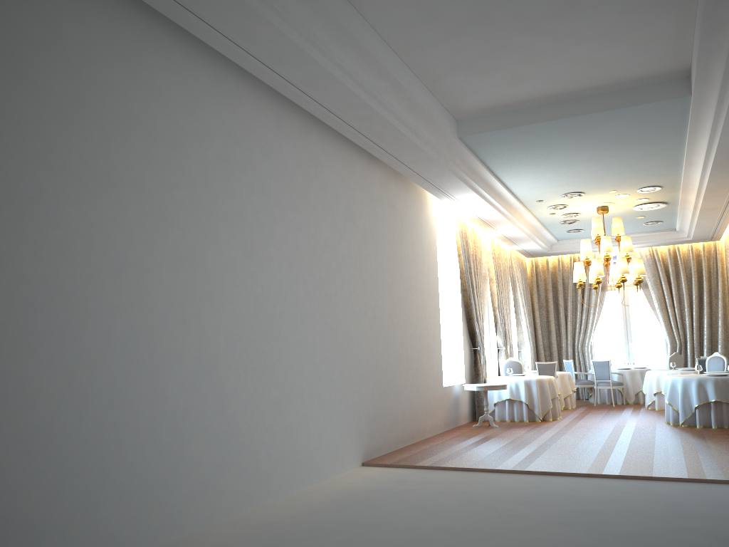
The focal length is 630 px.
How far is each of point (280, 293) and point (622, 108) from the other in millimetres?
4881

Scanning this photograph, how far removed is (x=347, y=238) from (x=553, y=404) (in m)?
6.60

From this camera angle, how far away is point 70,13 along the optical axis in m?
4.44

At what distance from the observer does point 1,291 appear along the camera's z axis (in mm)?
3794

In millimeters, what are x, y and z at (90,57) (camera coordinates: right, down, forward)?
(-1981, -1563, 4568)

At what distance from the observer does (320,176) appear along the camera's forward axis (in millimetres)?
7639

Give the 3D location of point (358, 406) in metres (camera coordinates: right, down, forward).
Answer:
(-0.08, 1.69, 8.06)

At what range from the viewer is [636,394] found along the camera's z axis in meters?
15.6

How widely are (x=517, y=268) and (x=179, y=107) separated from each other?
42.2 ft

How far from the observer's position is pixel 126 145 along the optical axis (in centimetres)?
481

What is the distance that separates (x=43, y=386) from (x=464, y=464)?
5193 mm

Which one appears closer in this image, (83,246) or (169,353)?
(83,246)

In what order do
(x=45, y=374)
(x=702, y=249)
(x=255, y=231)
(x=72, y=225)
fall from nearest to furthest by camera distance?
1. (x=45, y=374)
2. (x=72, y=225)
3. (x=255, y=231)
4. (x=702, y=249)

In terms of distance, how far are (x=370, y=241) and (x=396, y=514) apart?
420 centimetres

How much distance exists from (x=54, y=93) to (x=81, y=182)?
2.00 ft

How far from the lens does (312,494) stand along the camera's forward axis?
21.0 ft

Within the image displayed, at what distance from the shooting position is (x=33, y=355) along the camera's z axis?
13.0 ft

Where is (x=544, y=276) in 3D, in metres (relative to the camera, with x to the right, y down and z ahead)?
(5.25, 0.09, 18.44)

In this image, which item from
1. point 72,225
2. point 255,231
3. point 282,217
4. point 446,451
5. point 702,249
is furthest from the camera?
point 702,249

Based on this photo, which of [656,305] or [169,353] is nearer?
[169,353]

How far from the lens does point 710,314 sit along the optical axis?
16.5 m

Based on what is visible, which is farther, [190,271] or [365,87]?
[365,87]

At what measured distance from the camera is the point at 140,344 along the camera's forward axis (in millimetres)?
4774
